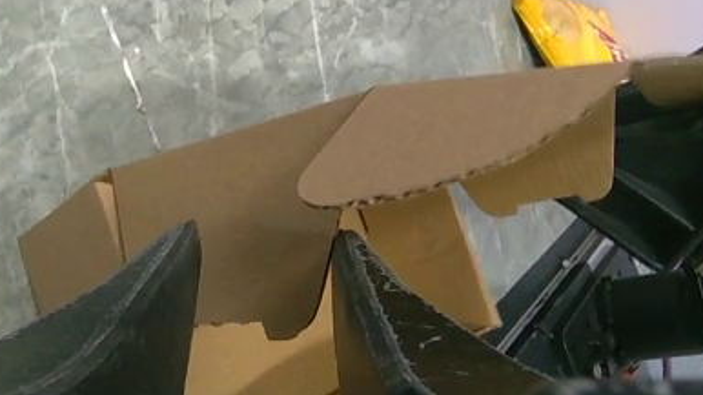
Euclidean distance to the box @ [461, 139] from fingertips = 5 cm.
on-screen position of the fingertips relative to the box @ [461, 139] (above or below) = Below.
